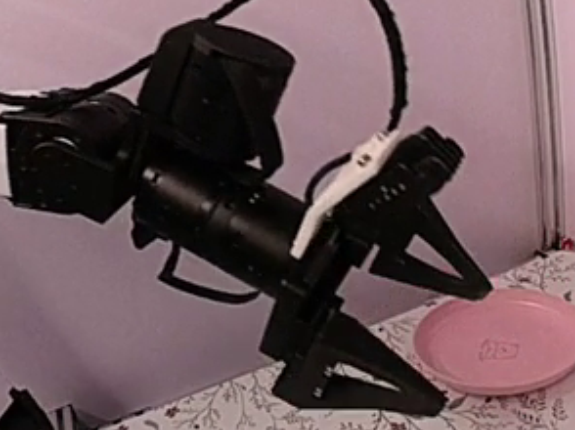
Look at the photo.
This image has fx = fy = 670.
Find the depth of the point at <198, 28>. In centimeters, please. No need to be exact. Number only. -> 34
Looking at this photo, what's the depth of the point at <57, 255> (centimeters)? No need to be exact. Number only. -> 74
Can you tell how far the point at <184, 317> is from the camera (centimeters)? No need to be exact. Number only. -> 81
